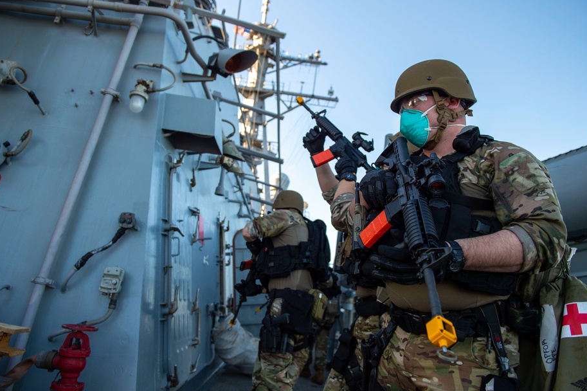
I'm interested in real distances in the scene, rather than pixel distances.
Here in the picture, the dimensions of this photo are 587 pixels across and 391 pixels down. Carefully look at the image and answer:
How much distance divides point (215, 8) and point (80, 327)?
4.38 m

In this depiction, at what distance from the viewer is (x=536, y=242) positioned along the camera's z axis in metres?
1.34

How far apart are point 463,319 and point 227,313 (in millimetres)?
3504

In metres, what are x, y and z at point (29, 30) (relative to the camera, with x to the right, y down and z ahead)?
(-1.93, -1.20, 3.04)

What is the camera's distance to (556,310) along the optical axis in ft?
5.24

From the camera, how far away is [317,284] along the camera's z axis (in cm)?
448

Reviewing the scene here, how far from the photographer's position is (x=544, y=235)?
4.41 ft

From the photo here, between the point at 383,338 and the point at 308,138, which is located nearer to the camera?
the point at 383,338

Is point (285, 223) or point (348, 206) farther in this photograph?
point (285, 223)

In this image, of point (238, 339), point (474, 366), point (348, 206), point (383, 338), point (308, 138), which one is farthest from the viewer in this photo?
point (238, 339)

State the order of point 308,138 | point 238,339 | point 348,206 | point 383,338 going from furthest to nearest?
point 238,339 → point 308,138 → point 348,206 → point 383,338

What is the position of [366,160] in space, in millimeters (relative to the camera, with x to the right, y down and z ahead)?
(456, -220, 2615)

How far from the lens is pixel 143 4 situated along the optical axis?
315 cm

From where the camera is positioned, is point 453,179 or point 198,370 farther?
point 198,370

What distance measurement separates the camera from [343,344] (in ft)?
10.1

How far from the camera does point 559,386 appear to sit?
144cm

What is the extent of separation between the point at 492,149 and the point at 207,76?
8.67ft

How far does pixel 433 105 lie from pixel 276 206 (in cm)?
269

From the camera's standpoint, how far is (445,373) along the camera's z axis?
145 centimetres

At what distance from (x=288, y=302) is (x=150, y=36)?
240 centimetres

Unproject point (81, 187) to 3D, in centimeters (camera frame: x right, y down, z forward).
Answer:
(-131, -5, 258)

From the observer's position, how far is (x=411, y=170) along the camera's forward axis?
5.10 feet

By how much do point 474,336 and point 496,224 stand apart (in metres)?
0.42
